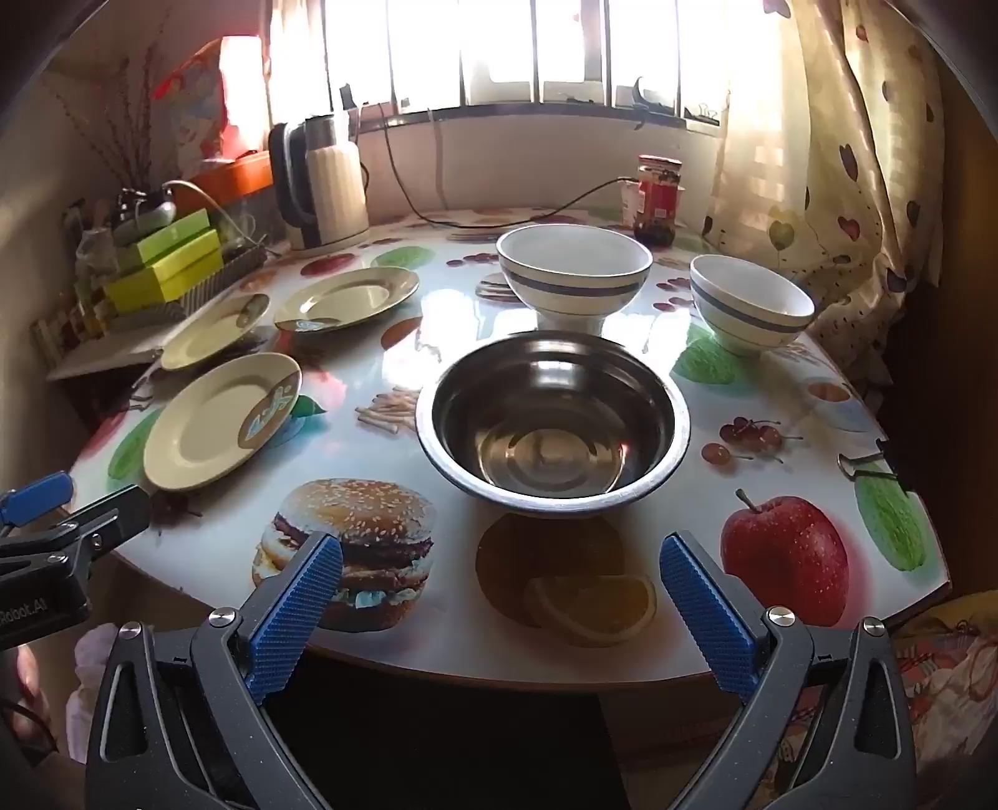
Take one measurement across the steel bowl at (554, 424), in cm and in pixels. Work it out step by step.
Real span ≈ 12.6 cm
Edge pixels: (415, 413), (688, 432)
Span in pixels = √((688 - 415)² + (432 - 413)²) = 274 px
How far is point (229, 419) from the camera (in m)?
0.237
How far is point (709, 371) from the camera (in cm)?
25.5
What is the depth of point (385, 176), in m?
0.645
